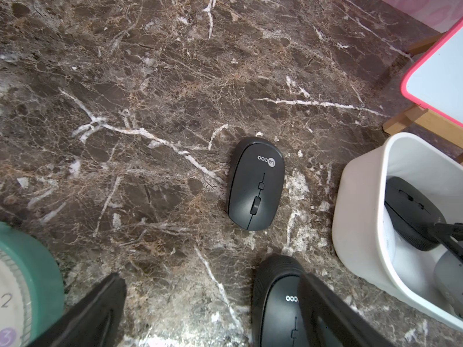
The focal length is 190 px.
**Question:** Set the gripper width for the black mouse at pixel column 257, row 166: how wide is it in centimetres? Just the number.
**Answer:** 5.8

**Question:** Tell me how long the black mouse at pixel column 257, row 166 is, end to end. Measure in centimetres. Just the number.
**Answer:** 9.1

